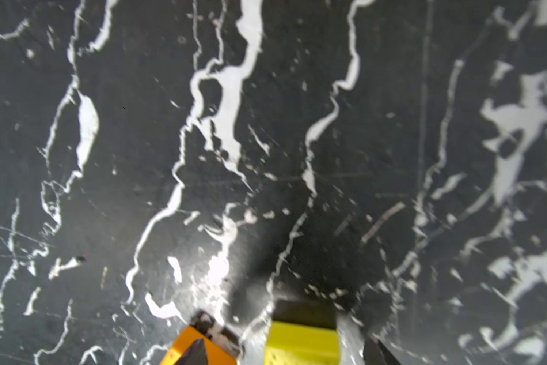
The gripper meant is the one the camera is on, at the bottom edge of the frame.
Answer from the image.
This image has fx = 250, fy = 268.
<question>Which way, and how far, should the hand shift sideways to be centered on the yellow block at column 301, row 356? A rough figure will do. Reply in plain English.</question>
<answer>Relative to the jaws, the side-to-side position of the yellow block at column 301, row 356 is 4 mm right.</answer>
